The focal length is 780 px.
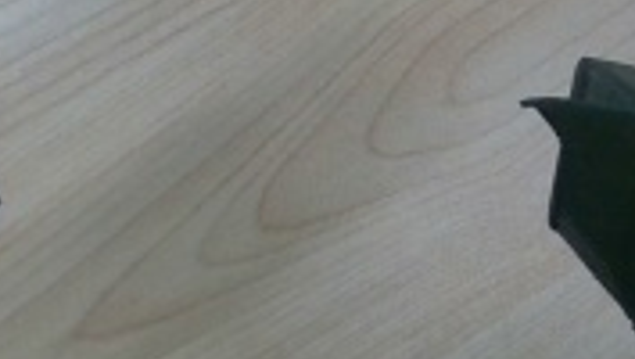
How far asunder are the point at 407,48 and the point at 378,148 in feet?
0.080

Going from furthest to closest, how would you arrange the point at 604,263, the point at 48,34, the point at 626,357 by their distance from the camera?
the point at 626,357
the point at 48,34
the point at 604,263

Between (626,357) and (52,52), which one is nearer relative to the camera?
(52,52)

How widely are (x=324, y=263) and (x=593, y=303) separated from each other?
0.207ft

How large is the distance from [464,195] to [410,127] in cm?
2.0

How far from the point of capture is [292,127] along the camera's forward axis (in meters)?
0.178

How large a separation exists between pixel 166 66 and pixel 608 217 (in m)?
0.105

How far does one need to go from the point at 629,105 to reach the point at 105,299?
11.8 cm

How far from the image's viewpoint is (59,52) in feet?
0.555

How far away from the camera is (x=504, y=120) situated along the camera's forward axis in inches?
7.36

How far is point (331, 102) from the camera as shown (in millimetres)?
180

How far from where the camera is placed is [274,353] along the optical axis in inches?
7.01

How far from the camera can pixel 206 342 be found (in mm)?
175

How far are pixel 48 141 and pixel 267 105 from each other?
0.050 m

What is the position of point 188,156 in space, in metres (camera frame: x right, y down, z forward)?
(-0.030, -0.005, 0.174)

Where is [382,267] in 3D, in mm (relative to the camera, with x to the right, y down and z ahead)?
(14, 20, 182)

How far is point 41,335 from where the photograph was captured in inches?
6.64

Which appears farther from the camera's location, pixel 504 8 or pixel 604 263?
pixel 504 8

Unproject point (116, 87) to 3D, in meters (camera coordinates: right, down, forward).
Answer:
(-0.046, -0.021, 0.171)

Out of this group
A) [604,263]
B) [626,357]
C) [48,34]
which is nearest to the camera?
[604,263]

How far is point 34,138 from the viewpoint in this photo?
16.8cm

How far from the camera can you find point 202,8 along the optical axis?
0.573 ft

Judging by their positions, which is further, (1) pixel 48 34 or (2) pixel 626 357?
(2) pixel 626 357
